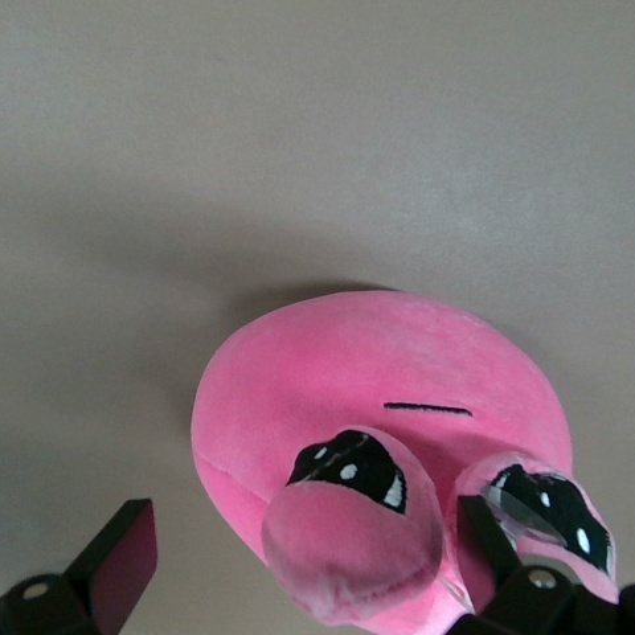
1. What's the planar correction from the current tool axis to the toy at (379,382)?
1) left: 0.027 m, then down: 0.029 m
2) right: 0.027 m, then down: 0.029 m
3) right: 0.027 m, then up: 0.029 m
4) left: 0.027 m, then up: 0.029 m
3) right: 0.027 m, then up: 0.029 m
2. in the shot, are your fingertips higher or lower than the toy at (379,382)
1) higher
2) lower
2) lower
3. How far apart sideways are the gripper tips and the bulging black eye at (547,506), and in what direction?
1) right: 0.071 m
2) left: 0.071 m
1) right: 0.071 m
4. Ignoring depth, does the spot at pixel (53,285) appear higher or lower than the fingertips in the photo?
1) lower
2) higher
2) higher
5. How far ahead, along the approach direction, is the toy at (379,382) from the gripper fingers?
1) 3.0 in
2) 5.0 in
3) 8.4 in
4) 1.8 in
4) 1.8 in
